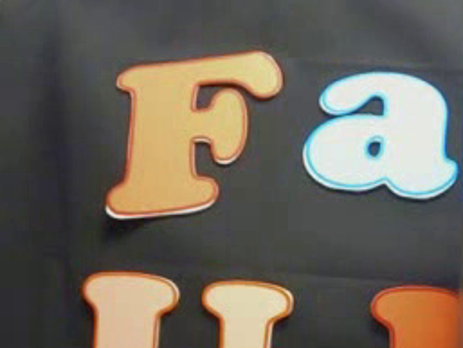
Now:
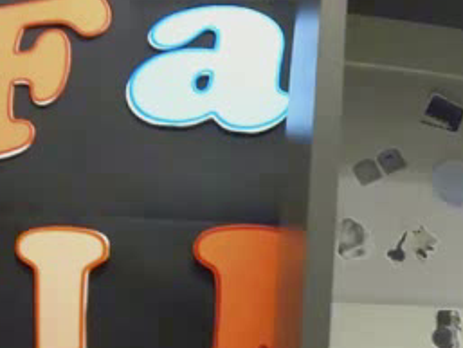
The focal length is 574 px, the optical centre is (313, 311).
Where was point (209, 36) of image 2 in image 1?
[378, 103]
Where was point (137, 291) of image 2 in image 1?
[315, 342]
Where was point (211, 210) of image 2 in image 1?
[384, 270]
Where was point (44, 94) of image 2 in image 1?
[224, 153]
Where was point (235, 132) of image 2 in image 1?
[405, 198]
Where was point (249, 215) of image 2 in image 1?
[422, 277]
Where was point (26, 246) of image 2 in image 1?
[212, 297]
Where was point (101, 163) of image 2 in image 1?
[281, 221]
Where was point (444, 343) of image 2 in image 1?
out of view
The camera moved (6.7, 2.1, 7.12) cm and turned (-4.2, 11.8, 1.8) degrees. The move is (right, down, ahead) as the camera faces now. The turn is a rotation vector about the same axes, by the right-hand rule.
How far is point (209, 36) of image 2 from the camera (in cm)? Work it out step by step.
Same point in image 1: (378, 103)
Lens distortion: too large to triangulate
Estimated depth ≈ 70.7 cm
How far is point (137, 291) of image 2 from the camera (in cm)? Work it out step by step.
Same point in image 1: (315, 342)
Lens distortion: too large to triangulate
Estimated depth ≈ 69.5 cm
